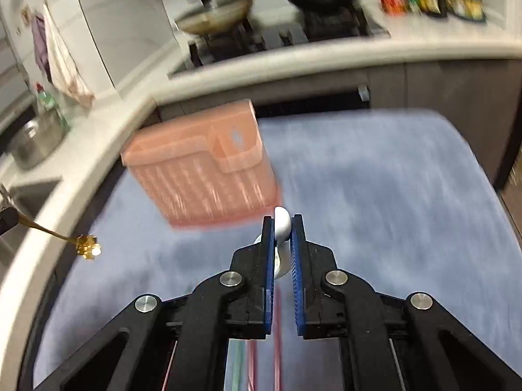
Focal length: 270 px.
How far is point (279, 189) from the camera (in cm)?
41.2
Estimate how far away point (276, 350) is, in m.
0.23
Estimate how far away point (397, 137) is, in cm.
44.2
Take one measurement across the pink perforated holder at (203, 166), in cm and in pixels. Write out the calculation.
Physical span ~ 15.9 cm
Opposite edges: (184, 116), (214, 224)
Span in the image = sqrt((214 - 184)**2 + (224 - 116)**2) = 112 px
